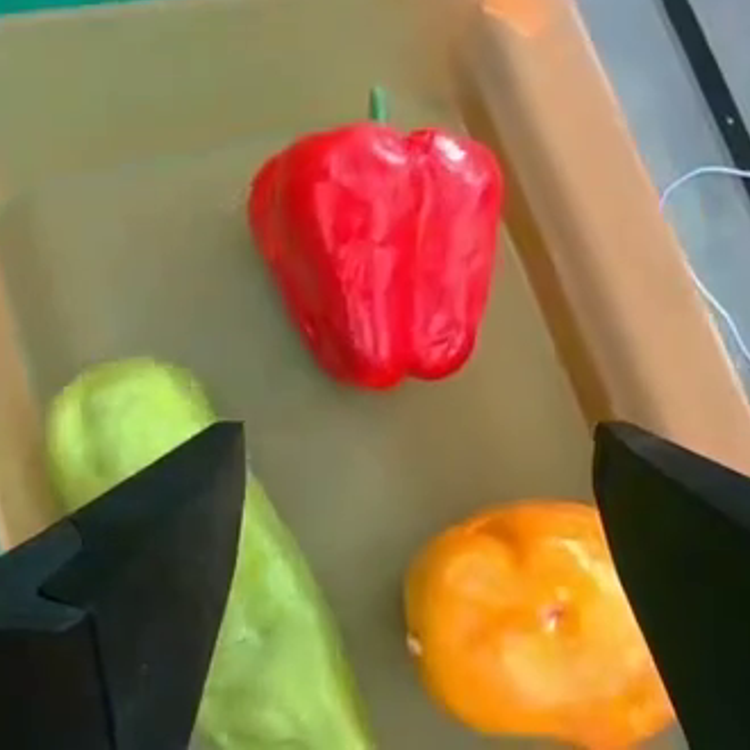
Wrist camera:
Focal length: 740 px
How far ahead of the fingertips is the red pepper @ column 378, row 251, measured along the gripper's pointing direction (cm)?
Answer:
About 9.1 centimetres.
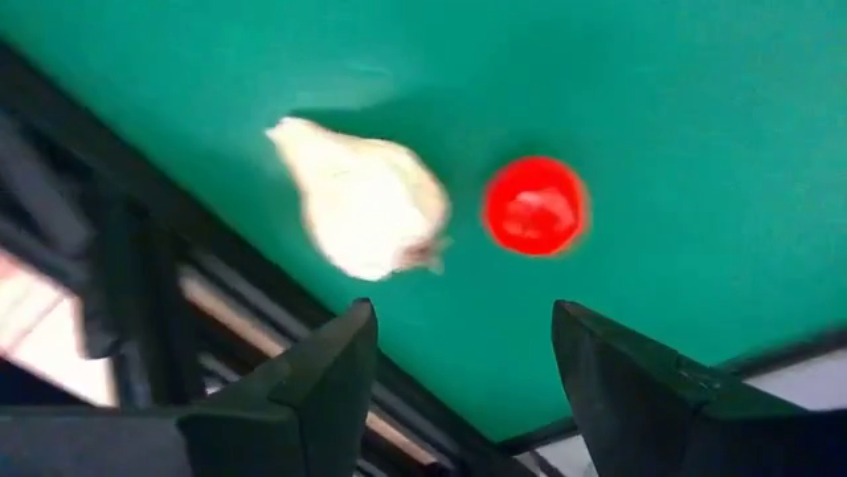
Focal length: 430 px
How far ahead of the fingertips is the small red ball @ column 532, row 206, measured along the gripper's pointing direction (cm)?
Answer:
About 3.2 centimetres.
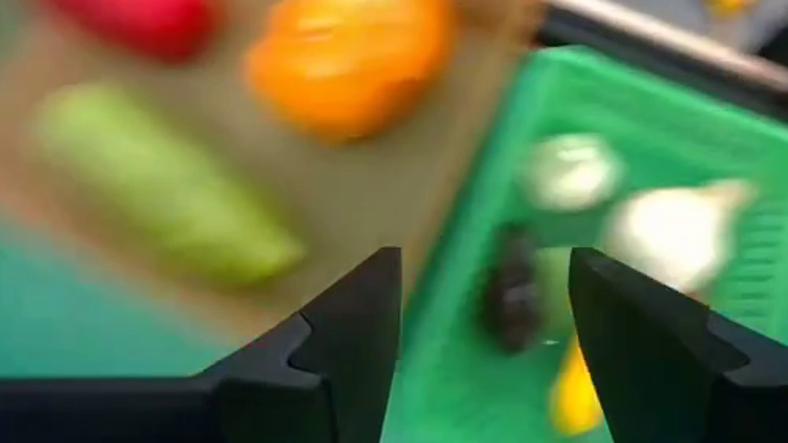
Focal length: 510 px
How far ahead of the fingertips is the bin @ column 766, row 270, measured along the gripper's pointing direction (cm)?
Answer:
About 6.8 centimetres.
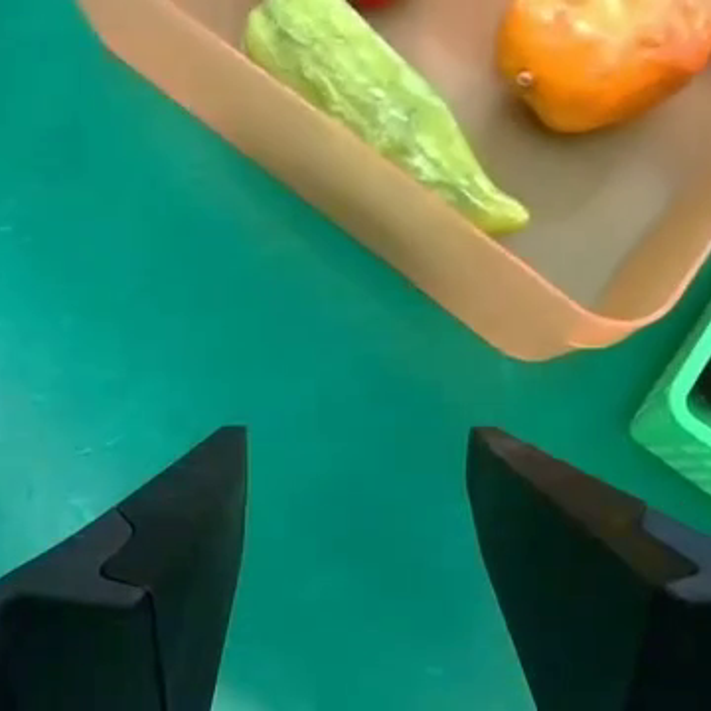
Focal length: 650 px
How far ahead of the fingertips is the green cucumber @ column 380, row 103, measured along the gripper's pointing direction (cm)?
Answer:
About 13.0 centimetres.
